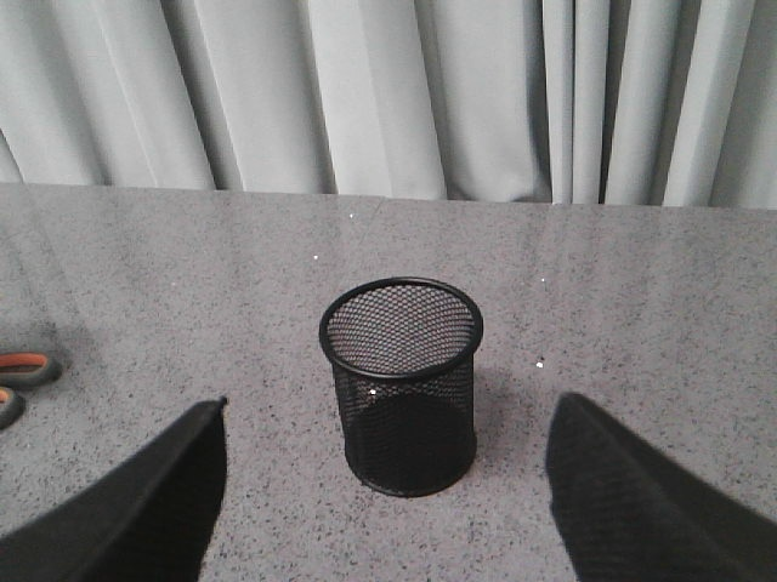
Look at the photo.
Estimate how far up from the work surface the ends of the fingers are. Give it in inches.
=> Roughly 7.8 inches.
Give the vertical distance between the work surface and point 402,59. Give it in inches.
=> Roughly 5.8 inches.
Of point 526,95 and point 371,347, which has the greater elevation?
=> Point 526,95.
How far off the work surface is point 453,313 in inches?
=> Roughly 3.2 inches.
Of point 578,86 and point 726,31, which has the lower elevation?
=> Point 578,86.
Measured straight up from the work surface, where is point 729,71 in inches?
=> Roughly 4.9 inches.
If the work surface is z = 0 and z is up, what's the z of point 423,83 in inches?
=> Roughly 4.7 inches.
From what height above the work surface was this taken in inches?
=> Roughly 11.4 inches.
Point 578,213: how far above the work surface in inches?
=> Roughly 0.0 inches.
